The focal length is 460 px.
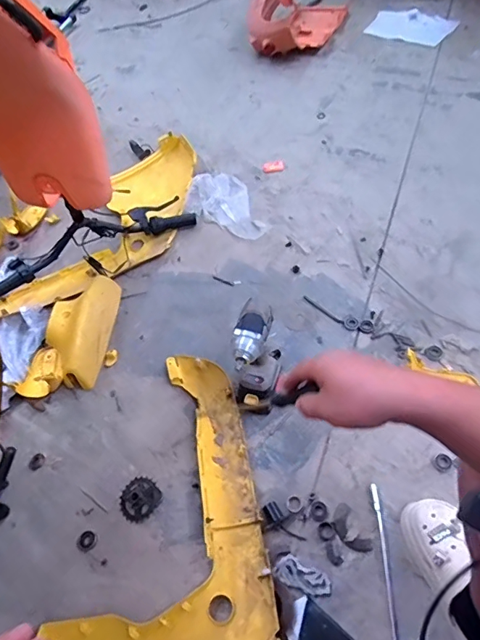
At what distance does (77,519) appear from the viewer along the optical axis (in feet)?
3.12

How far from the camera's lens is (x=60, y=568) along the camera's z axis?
2.944 feet

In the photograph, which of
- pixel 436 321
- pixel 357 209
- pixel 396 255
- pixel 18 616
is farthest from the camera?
pixel 357 209

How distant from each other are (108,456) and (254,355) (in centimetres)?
43.3

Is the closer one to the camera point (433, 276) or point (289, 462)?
point (289, 462)

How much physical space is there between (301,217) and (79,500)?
97.4 cm

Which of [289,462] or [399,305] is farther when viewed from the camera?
[399,305]

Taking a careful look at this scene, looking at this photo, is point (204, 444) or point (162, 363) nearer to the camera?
point (204, 444)

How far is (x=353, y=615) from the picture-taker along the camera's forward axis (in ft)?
2.58

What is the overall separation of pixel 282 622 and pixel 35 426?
0.69 meters

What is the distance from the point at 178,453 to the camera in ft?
3.29

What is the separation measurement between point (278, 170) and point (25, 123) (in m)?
0.84

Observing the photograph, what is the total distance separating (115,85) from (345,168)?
4.156ft

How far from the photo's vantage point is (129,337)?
1.21m

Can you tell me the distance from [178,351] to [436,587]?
0.72 metres

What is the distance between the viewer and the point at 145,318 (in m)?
1.24

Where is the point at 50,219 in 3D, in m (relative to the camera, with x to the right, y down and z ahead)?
(-0.640, -0.339, 1.560)

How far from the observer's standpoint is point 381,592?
0.80 metres

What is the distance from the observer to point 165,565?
875mm

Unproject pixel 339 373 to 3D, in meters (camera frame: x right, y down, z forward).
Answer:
(0.093, 0.050, 0.431)

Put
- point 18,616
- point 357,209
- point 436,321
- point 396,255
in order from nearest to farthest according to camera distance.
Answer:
point 18,616
point 436,321
point 396,255
point 357,209

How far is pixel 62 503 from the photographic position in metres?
0.98

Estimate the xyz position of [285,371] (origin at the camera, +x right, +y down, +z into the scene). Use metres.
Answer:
(0.106, 0.121, 1.079)
